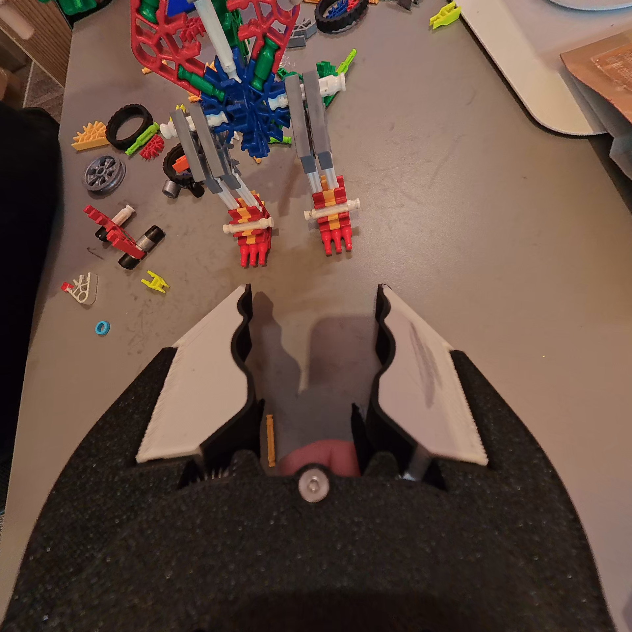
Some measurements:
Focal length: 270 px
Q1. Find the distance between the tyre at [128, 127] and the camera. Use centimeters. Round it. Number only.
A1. 24

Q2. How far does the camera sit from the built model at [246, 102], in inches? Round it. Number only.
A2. 4

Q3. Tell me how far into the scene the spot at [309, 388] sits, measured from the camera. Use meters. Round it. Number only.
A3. 0.15

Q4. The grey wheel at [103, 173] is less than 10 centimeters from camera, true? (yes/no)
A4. no

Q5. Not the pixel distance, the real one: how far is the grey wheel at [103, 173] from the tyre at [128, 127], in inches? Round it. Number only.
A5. 2

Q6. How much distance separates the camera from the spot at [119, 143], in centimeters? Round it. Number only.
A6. 23

